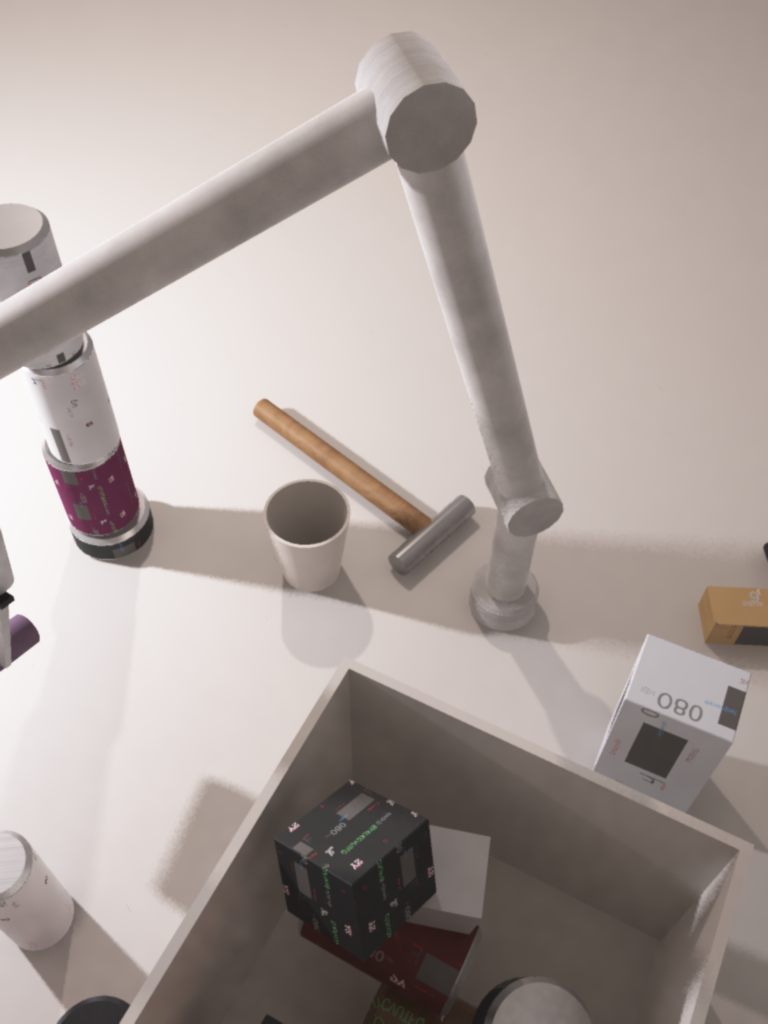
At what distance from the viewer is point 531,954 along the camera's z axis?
793mm

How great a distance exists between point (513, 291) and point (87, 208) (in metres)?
0.624

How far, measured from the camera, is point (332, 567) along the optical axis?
0.982m

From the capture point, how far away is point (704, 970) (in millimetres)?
586

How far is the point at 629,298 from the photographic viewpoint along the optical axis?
4.262 feet

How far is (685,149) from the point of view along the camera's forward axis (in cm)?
151.8

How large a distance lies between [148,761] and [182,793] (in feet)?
0.151

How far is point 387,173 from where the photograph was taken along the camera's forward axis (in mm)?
1470

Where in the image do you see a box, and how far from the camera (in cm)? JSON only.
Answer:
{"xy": [672, 723], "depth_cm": 75.0}

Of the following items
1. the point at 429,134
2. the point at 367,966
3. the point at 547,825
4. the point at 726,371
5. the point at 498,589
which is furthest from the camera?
the point at 726,371

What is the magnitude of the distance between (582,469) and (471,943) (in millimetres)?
578

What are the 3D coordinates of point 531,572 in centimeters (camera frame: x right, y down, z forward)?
(14.9, 6.1, 98.8)

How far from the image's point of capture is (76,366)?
83.2 cm

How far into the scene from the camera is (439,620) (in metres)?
0.989

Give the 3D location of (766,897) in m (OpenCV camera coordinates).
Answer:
(0.322, 0.325, 0.825)

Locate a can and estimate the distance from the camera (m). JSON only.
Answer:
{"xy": [30, 896], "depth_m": 0.716}

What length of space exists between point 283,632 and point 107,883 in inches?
11.00

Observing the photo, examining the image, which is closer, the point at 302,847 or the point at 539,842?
the point at 302,847

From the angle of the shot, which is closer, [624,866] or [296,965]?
[624,866]
